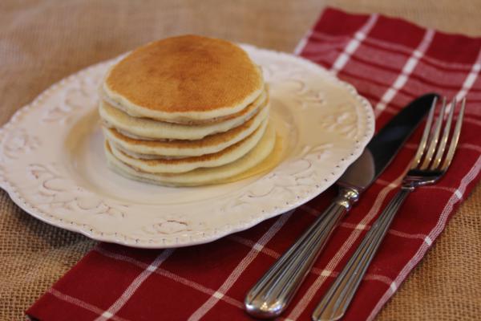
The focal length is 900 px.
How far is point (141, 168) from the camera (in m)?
0.488
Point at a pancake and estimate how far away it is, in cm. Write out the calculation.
Position in the image: (200, 173)
Edges: (115, 170), (270, 152)
Size in the image = √((270 - 115)² + (170 - 152)²) = 156 px
Physical size ≈ 8.6 cm
Distance = focal length · physical size / size in the image = 900 · 8.6 / 156 = 49.6 cm
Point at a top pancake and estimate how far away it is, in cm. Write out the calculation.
Position in the image: (183, 80)
Edges: (103, 83), (260, 75)
Size in the image = √((260 - 103)² + (83 - 75)²) = 157 px
Physical size ≈ 8.5 cm
Distance = focal length · physical size / size in the image = 900 · 8.5 / 157 = 48.7 cm
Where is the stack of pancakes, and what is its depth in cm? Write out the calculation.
Position in the image: (186, 112)
Edges: (101, 114), (268, 111)
Size in the image = √((268 - 101)² + (114 - 111)²) = 167 px
Physical size ≈ 9.0 cm
Distance = focal length · physical size / size in the image = 900 · 9.0 / 167 = 48.5 cm
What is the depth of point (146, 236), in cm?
43.9
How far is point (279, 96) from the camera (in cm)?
55.8
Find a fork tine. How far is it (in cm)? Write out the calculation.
Position in the image: (425, 135)
Edges: (414, 168), (436, 96)
Size in the image = √((436 - 414)² + (168 - 96)²) = 75 px
Physical size ≈ 4.2 cm
Distance = focal length · physical size / size in the image = 900 · 4.2 / 75 = 50.4 cm
